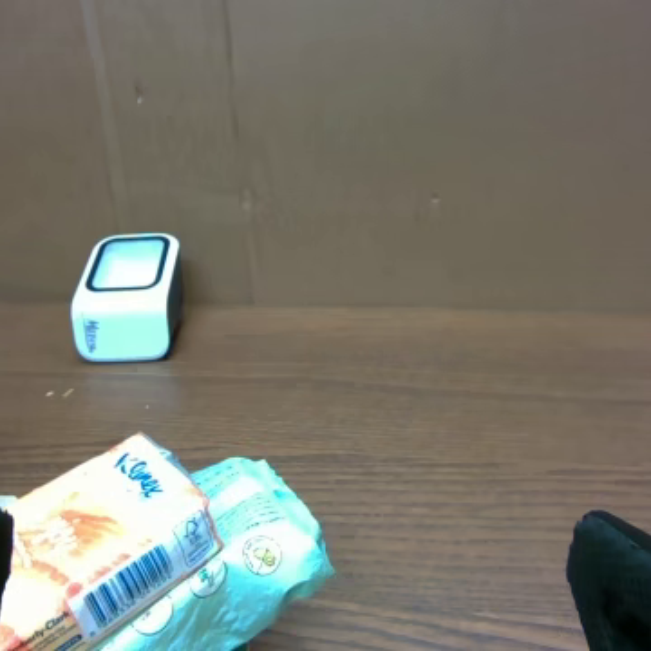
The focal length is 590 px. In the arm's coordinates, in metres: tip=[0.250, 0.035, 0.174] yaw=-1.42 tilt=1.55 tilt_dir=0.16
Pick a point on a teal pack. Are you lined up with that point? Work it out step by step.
Teal pack: at (270, 568)
Where the gripper would land if it went straight down: below the picture
Error right in the picture ~ -0.011 m
Error up in the picture ~ 0.064 m
Picture right, in the arm's axes = (cos(yaw), sin(yaw)) = (cos(-1.42), sin(-1.42)) = (0.150, -0.989)
Picture up, in the arm's axes = (-sin(yaw), cos(yaw)) = (0.989, 0.150)
Move = error right * picture right + error up * picture up = -0.011 * (0.150, -0.989) + 0.064 * (0.989, 0.150) = (0.062, 0.020) m
Goal = tip + move = (0.250, 0.035) + (0.062, 0.020) = (0.312, 0.055) m
Length of the move = sqrt(0.062**2 + 0.020**2) = 0.065 m
Lined up (within 0.02 m)? 0.065 >= 0.02, so no
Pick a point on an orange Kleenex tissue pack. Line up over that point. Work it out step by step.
Orange Kleenex tissue pack: at (118, 536)
Where the gripper would land if it went straight down: below the picture
Error right in the picture ~ -0.056 m
Error up in the picture ~ 0.061 m
Picture right, in the arm's axes = (cos(yaw), sin(yaw)) = (cos(-1.42), sin(-1.42)) = (0.150, -0.989)
Picture up, in the arm's axes = (-sin(yaw), cos(yaw)) = (0.989, 0.150)
Move = error right * picture right + error up * picture up = -0.056 * (0.150, -0.989) + 0.061 * (0.989, 0.150) = (0.052, 0.065) m
Goal = tip + move = (0.250, 0.035) + (0.052, 0.065) = (0.302, 0.100) m
Length of the move = sqrt(0.052**2 + 0.065**2) = 0.083 m
Already lined up (within 0.02 m)? 0.083 >= 0.02, so no
